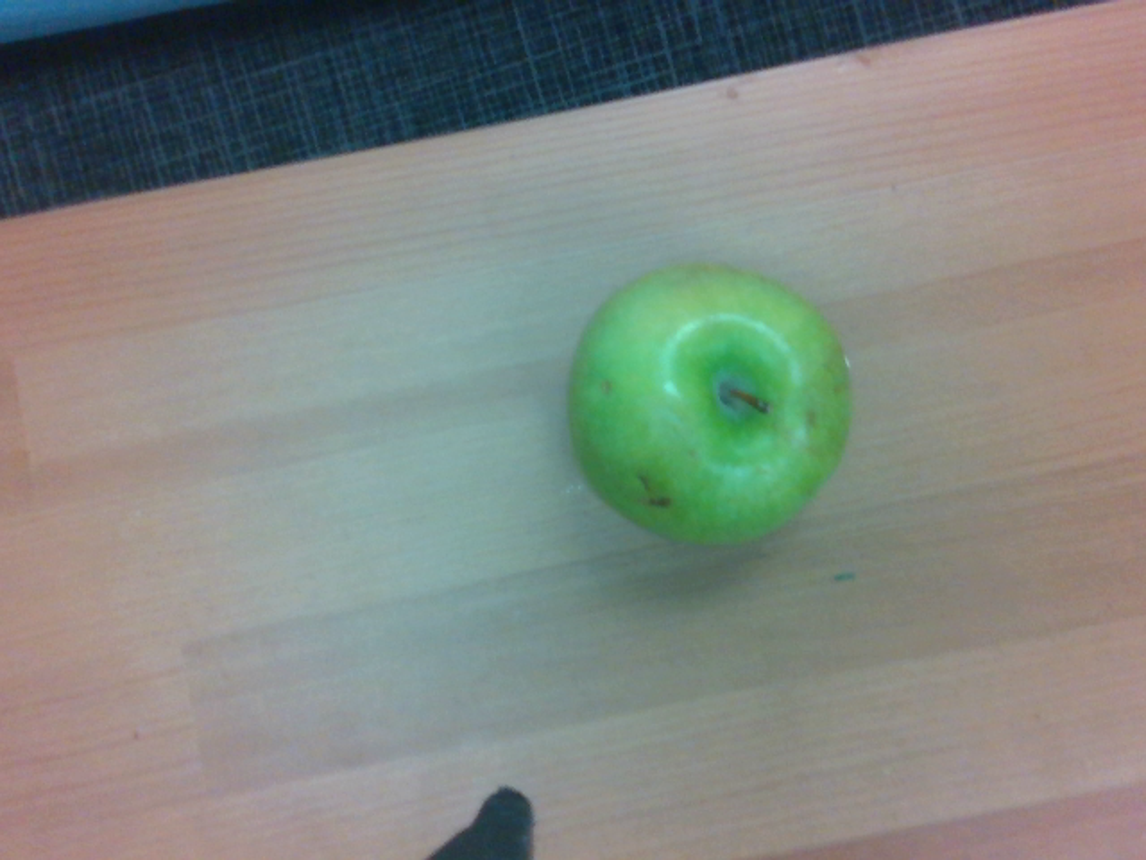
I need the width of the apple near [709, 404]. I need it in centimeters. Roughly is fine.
roughly 7 cm
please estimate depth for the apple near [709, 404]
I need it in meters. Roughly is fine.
0.26 m.
